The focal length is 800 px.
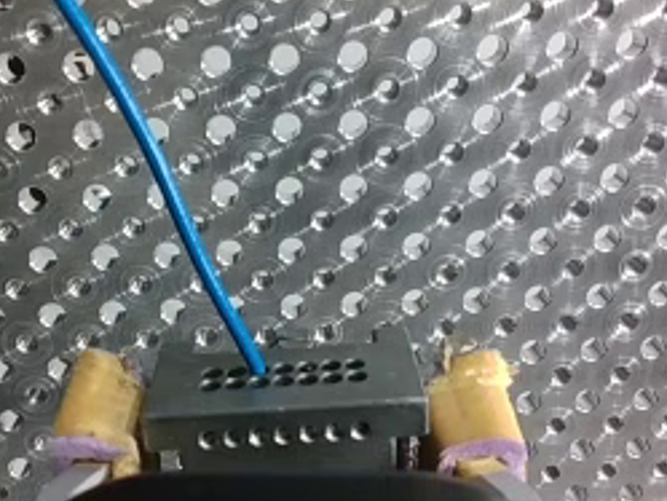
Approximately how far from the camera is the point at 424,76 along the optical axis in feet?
0.83

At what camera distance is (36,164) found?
24.9cm

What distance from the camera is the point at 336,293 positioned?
28.0 cm

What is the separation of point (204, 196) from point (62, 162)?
46 mm

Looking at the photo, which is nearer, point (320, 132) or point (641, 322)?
point (320, 132)

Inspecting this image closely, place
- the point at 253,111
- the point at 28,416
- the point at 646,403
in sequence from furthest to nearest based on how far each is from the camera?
the point at 646,403, the point at 28,416, the point at 253,111

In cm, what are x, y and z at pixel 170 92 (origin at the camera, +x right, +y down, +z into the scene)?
(-5.1, -4.9, 24.8)

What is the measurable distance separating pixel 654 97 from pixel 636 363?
97 mm

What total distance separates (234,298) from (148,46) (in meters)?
0.09

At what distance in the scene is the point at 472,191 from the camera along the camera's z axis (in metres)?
0.27

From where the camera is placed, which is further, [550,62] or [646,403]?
[646,403]

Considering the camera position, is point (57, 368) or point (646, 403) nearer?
point (57, 368)

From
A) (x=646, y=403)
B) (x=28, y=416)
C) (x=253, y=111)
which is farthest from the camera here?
(x=646, y=403)

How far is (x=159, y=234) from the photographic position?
26.2cm

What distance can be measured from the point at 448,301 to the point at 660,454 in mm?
108

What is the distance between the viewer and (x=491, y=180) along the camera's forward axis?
10.65 inches

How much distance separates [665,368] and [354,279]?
0.12 m

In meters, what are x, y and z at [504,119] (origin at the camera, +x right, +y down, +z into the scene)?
(0.054, -0.042, 0.263)

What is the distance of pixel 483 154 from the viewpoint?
266mm

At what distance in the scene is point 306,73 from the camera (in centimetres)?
25.1

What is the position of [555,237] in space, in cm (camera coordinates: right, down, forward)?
(7.5, -0.4, 28.0)

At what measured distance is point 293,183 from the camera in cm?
26.6

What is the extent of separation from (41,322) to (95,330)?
0.71 inches
